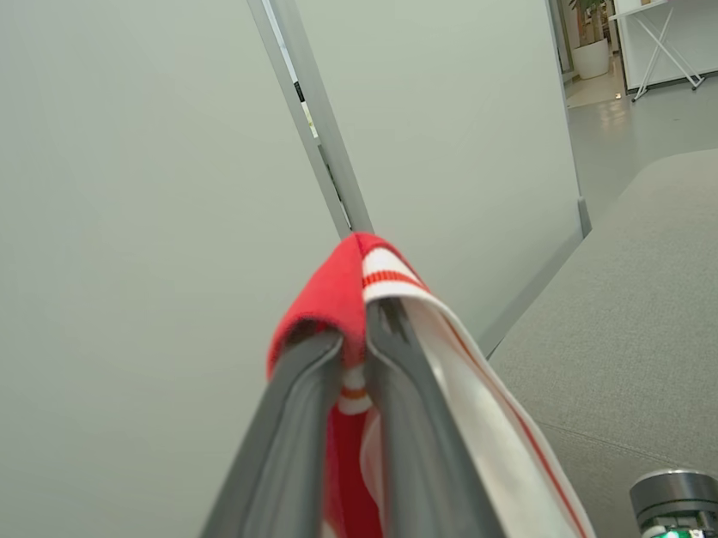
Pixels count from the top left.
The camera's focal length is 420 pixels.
- measured depth of the white table at (641, 10) (inches): 129.3
- point (190, 119) depth estimate (inches): 22.4
- depth reading for point (690, 33) (inches): 125.7
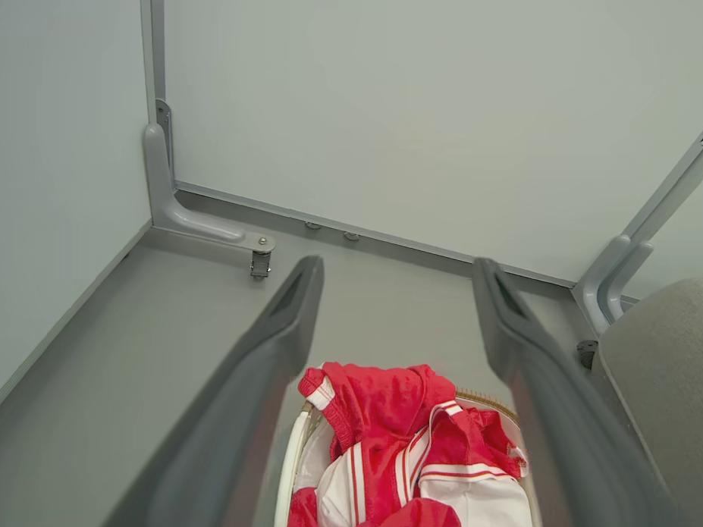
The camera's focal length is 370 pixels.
- measured depth of point (621, 401) (inches): 21.9
- the clothing at (387, 412) depth estimate (inches): 17.7
- depth reading for point (431, 328) (inches): 29.0
